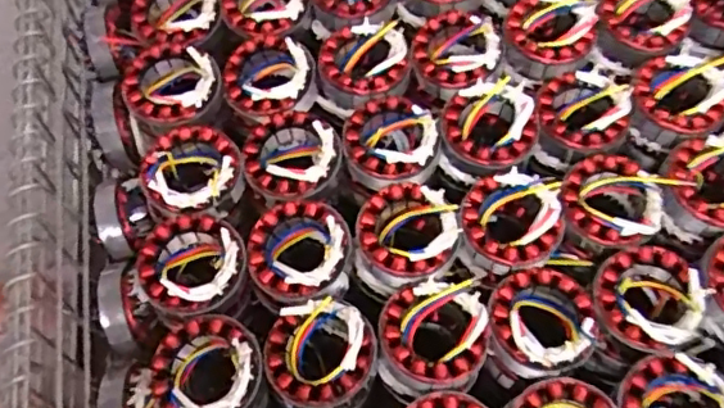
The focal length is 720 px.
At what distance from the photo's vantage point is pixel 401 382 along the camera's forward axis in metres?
0.577

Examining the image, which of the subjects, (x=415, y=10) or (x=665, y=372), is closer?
(x=665, y=372)

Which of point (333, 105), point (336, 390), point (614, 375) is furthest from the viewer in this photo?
point (333, 105)

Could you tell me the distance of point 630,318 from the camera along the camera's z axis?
55.6 centimetres

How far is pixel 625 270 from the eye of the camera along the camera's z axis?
1.922 feet

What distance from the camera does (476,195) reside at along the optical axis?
0.612 meters

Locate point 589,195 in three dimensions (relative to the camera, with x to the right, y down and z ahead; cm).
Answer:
(20.2, -0.7, 63.0)

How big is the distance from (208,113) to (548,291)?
34.8 centimetres

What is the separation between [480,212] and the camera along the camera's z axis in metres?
0.615

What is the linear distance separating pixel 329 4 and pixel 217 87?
13.6 centimetres

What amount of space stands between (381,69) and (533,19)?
16.1 cm

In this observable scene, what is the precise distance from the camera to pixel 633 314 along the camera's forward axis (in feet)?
1.823

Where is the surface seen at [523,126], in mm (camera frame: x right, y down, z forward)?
(141, -68, 622)

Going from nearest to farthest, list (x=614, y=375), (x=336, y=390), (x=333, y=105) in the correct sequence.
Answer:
(x=336, y=390) → (x=614, y=375) → (x=333, y=105)

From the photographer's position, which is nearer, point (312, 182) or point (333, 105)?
point (312, 182)

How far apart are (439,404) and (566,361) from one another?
4.04 inches

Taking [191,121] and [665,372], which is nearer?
[665,372]

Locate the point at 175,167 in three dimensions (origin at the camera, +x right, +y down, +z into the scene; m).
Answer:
(-0.169, -0.033, 0.656)

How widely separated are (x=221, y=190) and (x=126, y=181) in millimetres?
117

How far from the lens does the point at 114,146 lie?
69.4 cm

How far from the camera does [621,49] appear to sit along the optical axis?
2.185 ft

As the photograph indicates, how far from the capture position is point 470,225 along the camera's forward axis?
1.962ft

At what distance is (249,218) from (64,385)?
0.690 feet
